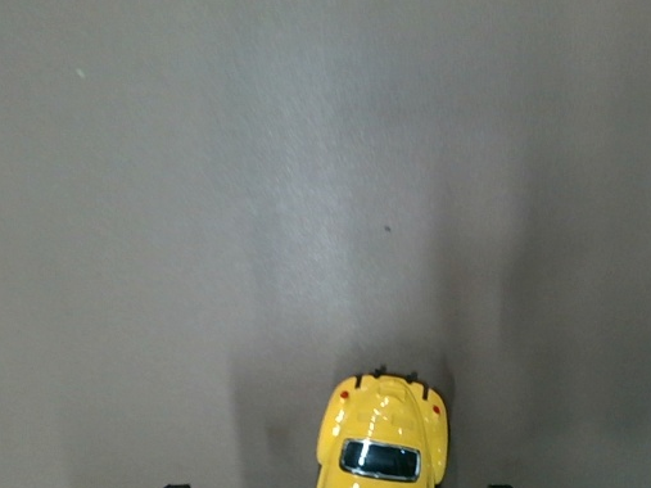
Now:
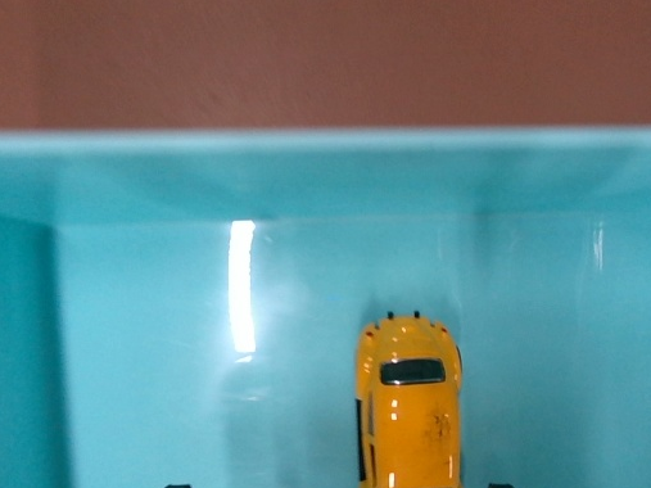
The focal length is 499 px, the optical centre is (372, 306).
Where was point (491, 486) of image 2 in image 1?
on the gripper
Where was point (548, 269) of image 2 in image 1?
out of view
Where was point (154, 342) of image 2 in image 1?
out of view
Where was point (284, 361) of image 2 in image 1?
out of view
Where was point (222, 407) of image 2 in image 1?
out of view
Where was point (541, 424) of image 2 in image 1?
out of view
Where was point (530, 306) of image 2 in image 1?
out of view
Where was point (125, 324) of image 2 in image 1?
out of view
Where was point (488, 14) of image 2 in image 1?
out of view
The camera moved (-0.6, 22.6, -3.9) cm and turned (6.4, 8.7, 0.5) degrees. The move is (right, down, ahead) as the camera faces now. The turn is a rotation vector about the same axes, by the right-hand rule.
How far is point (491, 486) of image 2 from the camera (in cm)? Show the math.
Match in image 1: it moves with the camera, so can't triangulate
Depth ≈ 14.7 cm
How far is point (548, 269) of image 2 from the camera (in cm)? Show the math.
Match in image 1: out of view, so can't triangulate
Depth ≈ 23.4 cm
